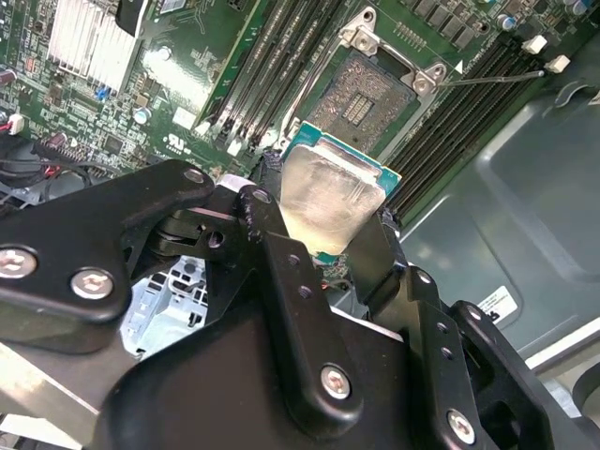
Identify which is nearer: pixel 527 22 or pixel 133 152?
pixel 527 22

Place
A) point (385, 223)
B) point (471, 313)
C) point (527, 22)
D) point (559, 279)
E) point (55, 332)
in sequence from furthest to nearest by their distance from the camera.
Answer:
point (527, 22) > point (559, 279) > point (385, 223) > point (471, 313) > point (55, 332)

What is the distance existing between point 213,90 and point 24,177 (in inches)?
6.39

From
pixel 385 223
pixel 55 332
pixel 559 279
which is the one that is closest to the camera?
pixel 55 332

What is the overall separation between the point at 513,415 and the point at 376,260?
62 millimetres

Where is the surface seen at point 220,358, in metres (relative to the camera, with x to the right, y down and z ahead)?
(-0.013, 0.023, 0.063)

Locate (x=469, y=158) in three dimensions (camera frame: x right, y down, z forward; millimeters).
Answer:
(122, -46, 264)

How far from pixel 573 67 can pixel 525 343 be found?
17.1cm

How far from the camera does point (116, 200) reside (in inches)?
3.19

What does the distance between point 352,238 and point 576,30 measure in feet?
0.636

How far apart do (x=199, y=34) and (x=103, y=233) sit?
0.191 meters

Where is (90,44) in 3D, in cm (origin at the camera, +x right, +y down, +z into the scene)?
(-12.3, -10.6, 21.7)

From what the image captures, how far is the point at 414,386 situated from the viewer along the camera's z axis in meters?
0.077

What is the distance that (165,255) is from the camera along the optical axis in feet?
0.322

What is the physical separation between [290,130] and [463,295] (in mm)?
151

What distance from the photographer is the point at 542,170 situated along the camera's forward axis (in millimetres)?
212

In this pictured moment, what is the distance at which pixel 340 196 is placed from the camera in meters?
0.145

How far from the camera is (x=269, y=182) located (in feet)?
0.425

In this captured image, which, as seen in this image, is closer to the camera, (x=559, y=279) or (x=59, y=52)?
(x=559, y=279)

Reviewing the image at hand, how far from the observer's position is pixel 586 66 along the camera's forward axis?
215 mm

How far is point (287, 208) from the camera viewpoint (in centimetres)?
14.8

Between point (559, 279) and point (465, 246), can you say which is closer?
point (559, 279)

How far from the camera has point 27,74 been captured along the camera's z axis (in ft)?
0.773
